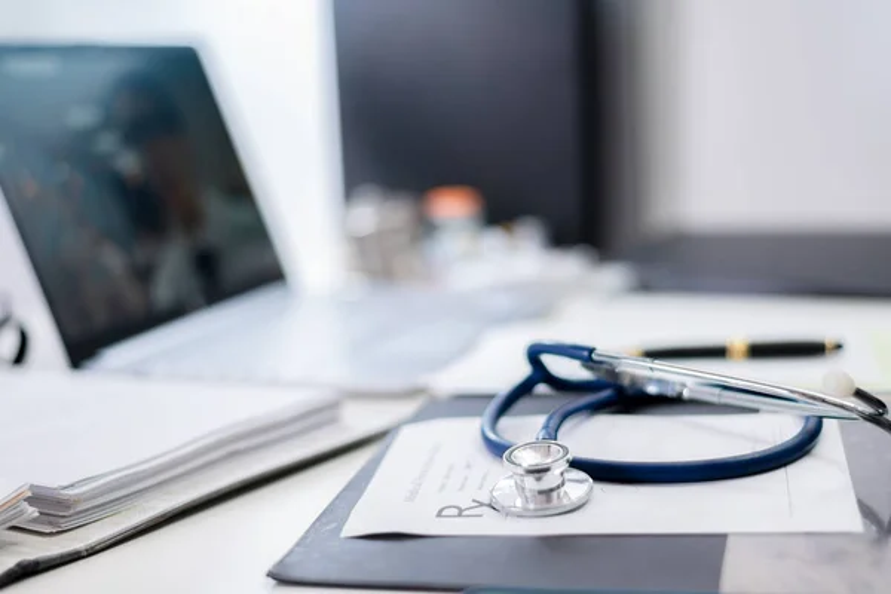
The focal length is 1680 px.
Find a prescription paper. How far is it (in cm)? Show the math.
Position in the image: (467, 472)
Endpoints: (369, 486), (850, 477)
Size in the image = √((850 - 369)² + (486 - 477)²) = 481 px
Real size ≈ 20.7 cm
Depth = focal length · real size / size in the image = 1680 · 20.7 / 481 = 72.3 cm
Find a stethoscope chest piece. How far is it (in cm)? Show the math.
Position in the image: (541, 481)
Endpoints: (492, 487), (590, 478)
Size in the image = √((590 - 492)² + (487 - 478)²) = 98 px
Real size ≈ 4.1 cm
Depth = focal length · real size / size in the image = 1680 · 4.1 / 98 = 70.3 cm
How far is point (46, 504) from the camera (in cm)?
74.1
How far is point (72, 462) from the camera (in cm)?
76.6
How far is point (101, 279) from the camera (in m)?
0.97
